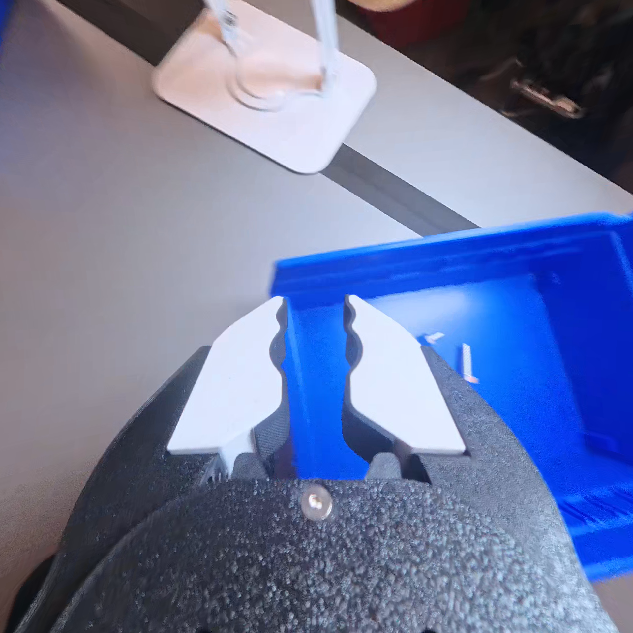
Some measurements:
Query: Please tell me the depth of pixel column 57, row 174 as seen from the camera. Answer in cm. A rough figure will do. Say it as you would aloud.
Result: Twenty-nine centimetres
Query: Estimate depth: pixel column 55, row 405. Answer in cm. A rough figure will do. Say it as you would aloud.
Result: Twenty-six centimetres
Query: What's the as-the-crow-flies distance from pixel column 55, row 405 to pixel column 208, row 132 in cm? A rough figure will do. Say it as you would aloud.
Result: Thirty-three centimetres
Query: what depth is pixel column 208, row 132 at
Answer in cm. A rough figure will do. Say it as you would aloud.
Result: Thirty-one centimetres
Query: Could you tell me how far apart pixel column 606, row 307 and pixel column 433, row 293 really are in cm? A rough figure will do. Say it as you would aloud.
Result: Fourteen centimetres
